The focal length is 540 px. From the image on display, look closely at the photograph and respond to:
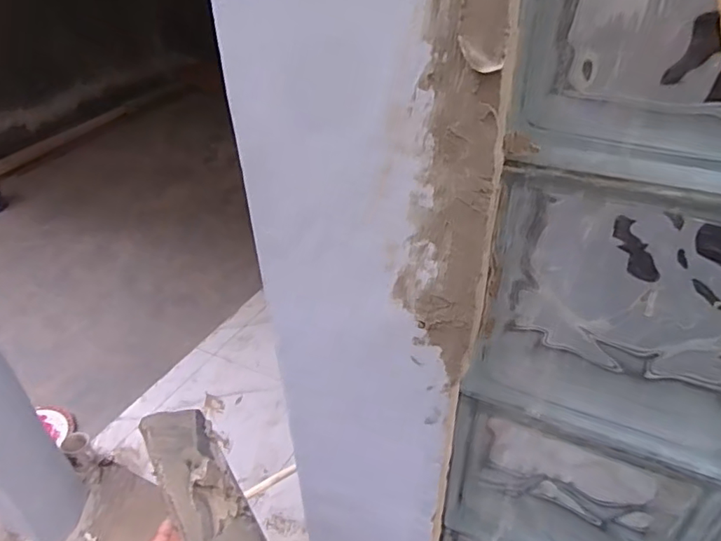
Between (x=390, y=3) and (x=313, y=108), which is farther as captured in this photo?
(x=313, y=108)

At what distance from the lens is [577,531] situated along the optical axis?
449 mm

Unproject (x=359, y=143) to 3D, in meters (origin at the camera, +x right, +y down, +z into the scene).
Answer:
(-0.001, -0.073, 0.325)

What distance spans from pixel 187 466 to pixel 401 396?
18.8 cm

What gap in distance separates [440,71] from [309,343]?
0.246 metres

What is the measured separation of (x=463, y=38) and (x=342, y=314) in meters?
0.213

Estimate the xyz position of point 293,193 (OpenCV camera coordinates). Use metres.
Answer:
(-0.045, -0.050, 0.370)

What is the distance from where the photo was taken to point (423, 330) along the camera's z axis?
37.3 cm

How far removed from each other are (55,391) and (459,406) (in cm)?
198.2

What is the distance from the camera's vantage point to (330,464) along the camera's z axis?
52.4cm

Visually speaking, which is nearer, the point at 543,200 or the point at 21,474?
the point at 543,200

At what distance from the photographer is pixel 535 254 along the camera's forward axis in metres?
0.328

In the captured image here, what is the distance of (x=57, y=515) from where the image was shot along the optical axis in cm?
151.1

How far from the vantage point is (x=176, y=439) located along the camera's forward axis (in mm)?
465

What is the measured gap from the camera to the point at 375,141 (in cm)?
31.8

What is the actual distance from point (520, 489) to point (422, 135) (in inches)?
12.20

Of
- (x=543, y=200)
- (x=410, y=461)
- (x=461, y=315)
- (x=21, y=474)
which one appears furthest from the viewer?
(x=21, y=474)

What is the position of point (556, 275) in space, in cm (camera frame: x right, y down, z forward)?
(11.8, 0.4, 32.7)

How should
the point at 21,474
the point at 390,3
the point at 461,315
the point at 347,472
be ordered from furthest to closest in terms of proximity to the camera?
the point at 21,474 → the point at 347,472 → the point at 461,315 → the point at 390,3

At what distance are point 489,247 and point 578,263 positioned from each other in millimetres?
53

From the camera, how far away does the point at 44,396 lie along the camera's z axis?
194.1 cm

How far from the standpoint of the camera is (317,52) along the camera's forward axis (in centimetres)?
31.1
